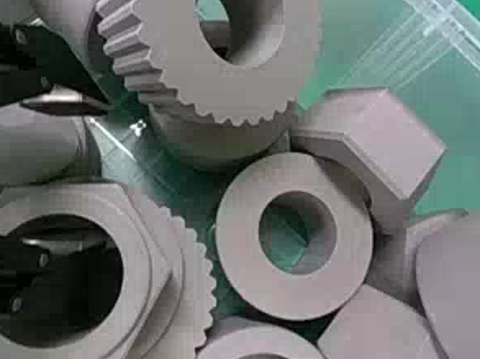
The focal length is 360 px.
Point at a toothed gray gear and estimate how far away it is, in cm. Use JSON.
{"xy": [238, 89], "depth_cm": 16.7}
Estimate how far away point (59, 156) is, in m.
0.18
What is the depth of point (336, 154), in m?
0.21
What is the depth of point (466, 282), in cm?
16.5
